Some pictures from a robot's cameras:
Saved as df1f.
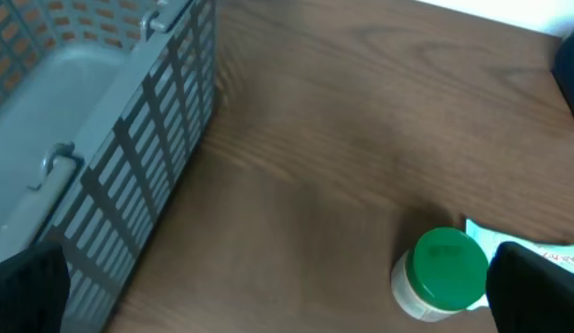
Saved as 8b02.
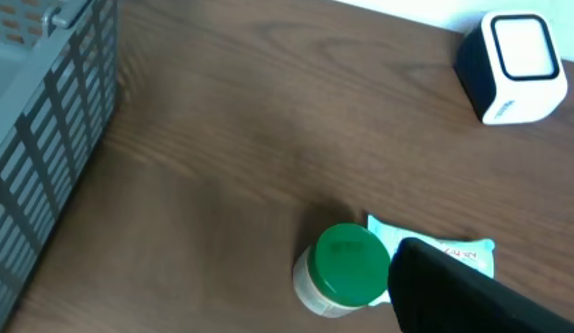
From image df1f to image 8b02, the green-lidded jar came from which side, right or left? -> Right.
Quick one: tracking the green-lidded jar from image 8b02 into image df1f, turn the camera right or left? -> Right.
